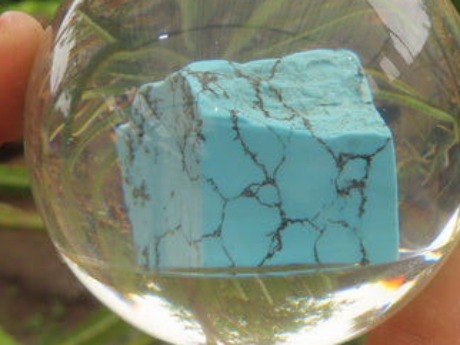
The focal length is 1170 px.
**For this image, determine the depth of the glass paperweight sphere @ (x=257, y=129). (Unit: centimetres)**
Around 14.1 centimetres.

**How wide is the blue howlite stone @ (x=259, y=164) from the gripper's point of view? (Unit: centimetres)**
Looks like 2.5 centimetres.

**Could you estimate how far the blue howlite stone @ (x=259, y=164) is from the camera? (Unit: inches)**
Somewhere near 5.6 inches.

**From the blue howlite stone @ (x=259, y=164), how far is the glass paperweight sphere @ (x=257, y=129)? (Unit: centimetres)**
0.4 centimetres or so.

